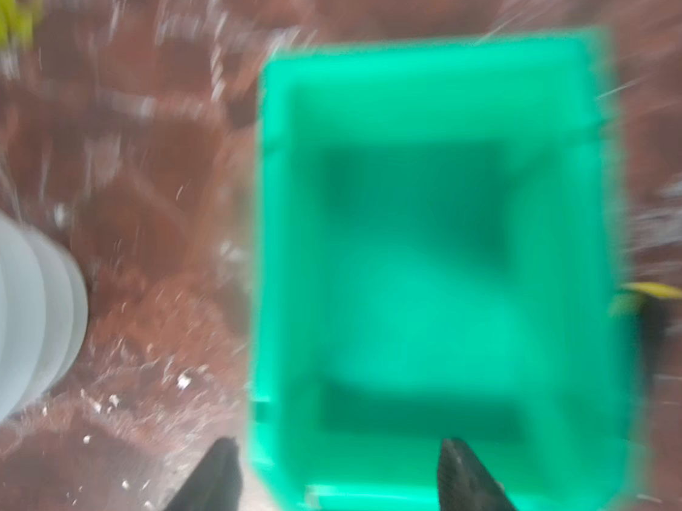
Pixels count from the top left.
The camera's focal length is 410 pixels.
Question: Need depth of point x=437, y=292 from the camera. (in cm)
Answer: 21.4 centimetres

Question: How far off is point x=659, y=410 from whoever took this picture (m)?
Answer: 0.200 metres

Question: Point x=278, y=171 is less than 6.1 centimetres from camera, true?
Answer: no

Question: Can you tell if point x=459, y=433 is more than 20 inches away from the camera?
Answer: no

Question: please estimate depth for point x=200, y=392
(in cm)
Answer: 23.1 centimetres

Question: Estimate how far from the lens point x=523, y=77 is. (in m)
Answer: 0.152 metres

